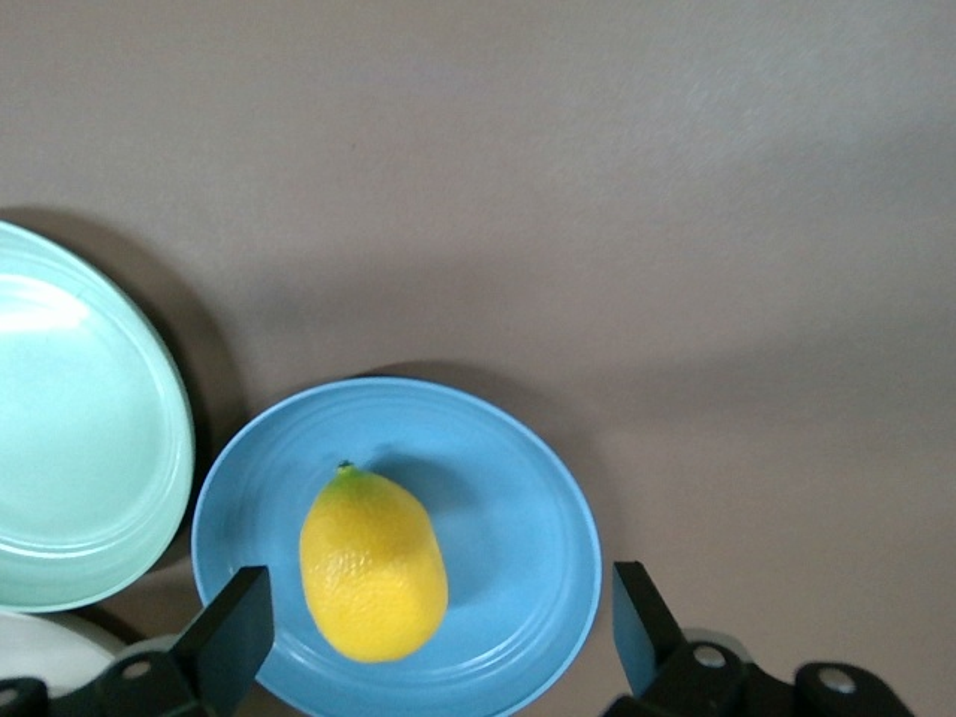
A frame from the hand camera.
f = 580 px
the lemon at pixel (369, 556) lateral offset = left 3.5 cm
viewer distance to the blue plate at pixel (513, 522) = 28.2 cm
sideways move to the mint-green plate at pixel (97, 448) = left 17.9 cm
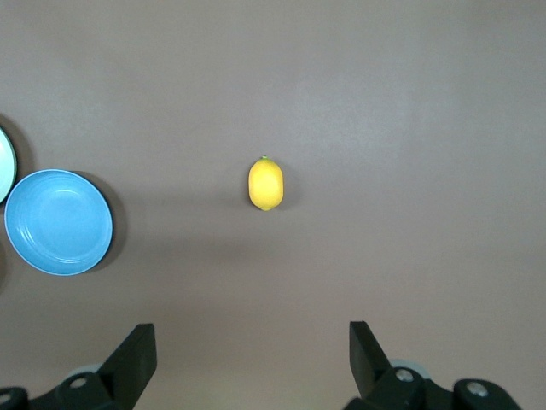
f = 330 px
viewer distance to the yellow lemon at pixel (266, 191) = 54.1 cm
